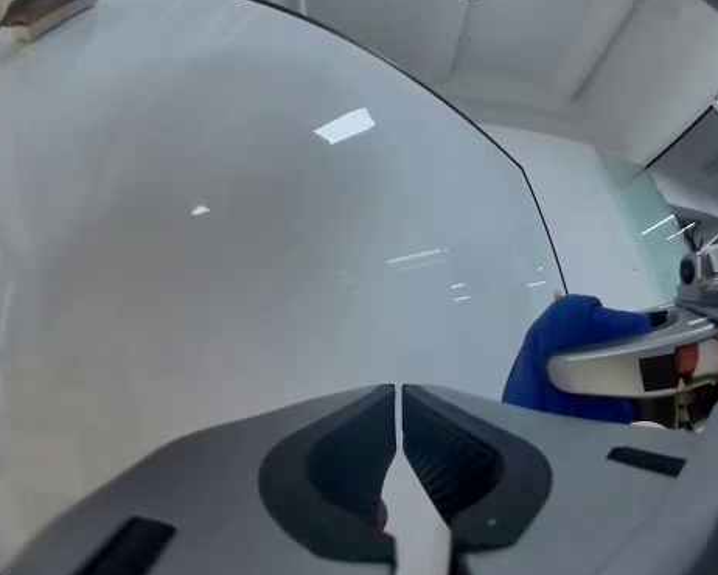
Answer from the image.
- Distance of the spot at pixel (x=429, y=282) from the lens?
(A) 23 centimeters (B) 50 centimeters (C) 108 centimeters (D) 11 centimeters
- (A)
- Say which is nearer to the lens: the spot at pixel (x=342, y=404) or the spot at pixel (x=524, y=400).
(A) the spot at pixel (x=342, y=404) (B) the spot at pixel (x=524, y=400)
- (A)
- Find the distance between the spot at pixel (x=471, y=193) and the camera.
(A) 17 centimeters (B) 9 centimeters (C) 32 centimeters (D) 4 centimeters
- (C)
